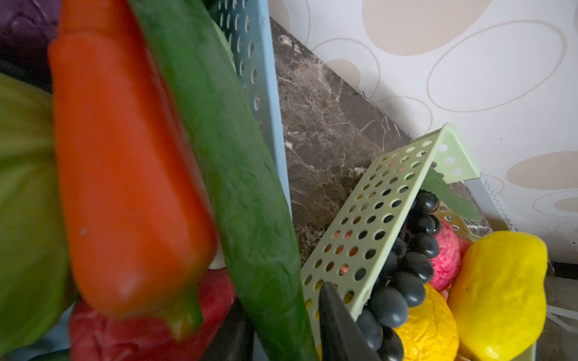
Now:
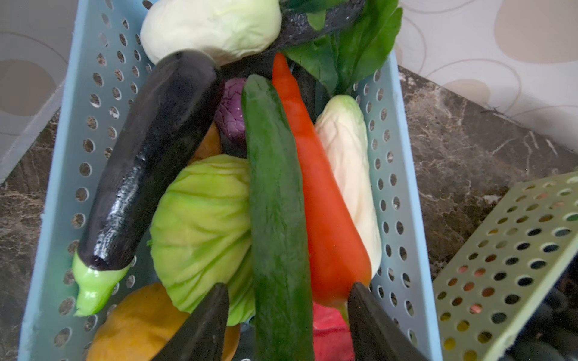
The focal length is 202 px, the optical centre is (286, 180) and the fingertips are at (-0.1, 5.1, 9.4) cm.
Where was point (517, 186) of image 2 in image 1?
[376, 159]
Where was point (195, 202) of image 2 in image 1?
out of view
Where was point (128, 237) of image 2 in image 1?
out of view
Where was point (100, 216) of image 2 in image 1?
out of view
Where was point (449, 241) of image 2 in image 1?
[327, 210]
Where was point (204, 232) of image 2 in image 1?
out of view
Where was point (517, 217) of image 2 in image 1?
[375, 183]
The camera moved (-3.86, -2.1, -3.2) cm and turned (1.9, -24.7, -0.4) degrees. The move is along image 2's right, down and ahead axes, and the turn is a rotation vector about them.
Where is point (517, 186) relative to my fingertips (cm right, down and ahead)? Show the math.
Same point in image 1: (376, 159)
Lens distortion: small, but non-square pixels can throw off triangulation
Depth by eye ≈ 20.6 cm
Right of the camera = (x - centre x) · depth / focal length = (517 - 286) · 20.6 / 202 = 23.6 cm
Down from the camera = (y - centre y) · depth / focal length = (186 - 180) · 20.6 / 202 = 0.6 cm
From the fingertips = (right, down, depth) - fingertips = (23.6, 0.6, 20.6) - (-0.1, 5.1, 9.4) = (23.7, -4.5, 11.2) cm
Between the fingers? no
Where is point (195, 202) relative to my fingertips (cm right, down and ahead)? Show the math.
Same point in image 1: out of view, so can't triangulate
Depth by eye ≈ 10.3 cm
Right of the camera = (x - centre x) · depth / focal length = (195 - 286) · 10.3 / 202 = -4.6 cm
Down from the camera = (y - centre y) · depth / focal length = (202 - 180) · 10.3 / 202 = 1.1 cm
From the fingertips = (right, down, depth) - fingertips = (-4.6, 1.1, 10.3) - (-0.1, 5.1, 9.4) = (-4.5, -4.0, 0.9) cm
Between the fingers? no
